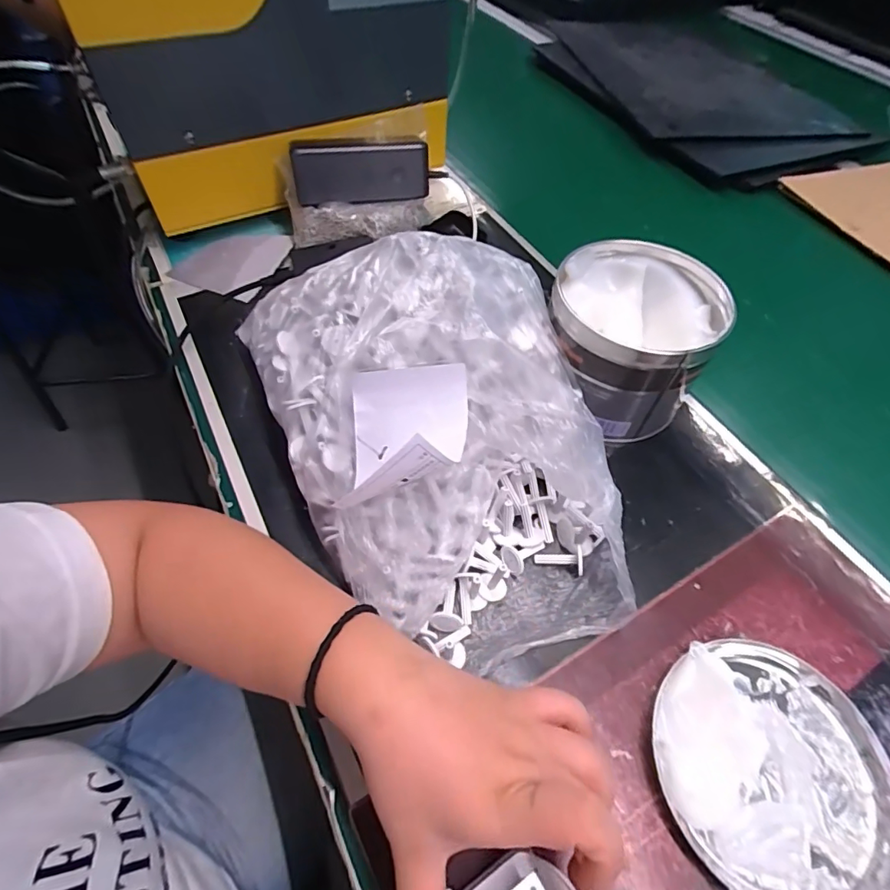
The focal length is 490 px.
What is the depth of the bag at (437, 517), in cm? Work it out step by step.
Edges: (352, 249), (522, 656)
True span ≈ 29.5 cm
Span in the image = √((522 - 352)² + (656 - 249)²) = 441 px
Distance from the camera = focal length × true span / span in the image = 490 × 29.5 / 441 = 32.8 cm
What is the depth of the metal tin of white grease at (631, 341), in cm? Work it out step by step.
Edges: (631, 239), (631, 443)
True span ≈ 16.5 cm
Span in the image = 443 - 239 = 204 px
Distance from the camera = focal length × true span / span in the image = 490 × 16.5 / 204 = 39.6 cm
